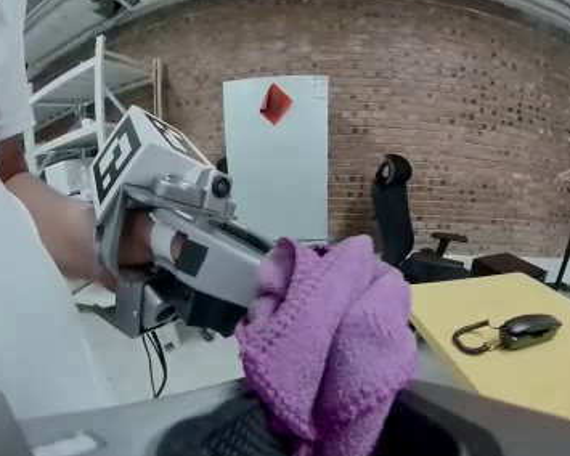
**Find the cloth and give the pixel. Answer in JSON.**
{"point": [333, 349]}

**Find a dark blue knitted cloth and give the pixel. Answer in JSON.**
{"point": null}

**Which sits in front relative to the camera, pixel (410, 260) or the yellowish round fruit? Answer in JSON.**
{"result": null}

